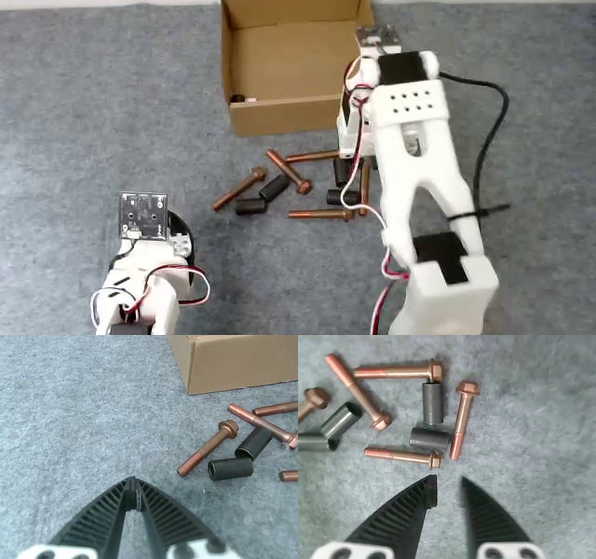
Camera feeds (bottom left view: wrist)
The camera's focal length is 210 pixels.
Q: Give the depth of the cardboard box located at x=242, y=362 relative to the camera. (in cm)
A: The depth is 21.4 centimeters.
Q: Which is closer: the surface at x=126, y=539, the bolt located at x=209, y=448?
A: The surface at x=126, y=539 is closer.
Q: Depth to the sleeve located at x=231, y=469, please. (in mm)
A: Its depth is about 178 millimeters.
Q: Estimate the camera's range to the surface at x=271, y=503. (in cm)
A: Around 17.7 centimeters.
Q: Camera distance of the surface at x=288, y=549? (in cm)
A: Somewhere near 15.9 centimeters.
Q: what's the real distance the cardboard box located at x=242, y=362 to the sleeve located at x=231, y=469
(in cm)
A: Close to 11.3 centimeters.
